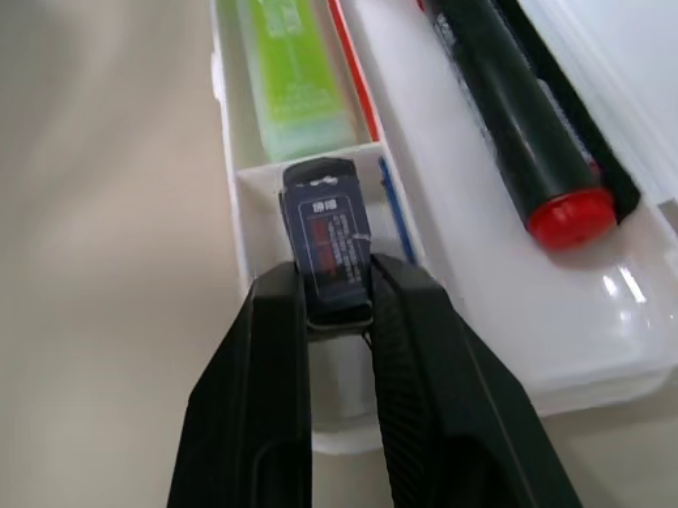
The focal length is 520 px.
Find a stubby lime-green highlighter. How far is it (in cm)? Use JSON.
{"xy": [303, 114], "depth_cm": 12.4}
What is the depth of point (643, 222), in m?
0.11
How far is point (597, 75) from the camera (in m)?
0.12
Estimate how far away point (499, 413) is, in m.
0.06
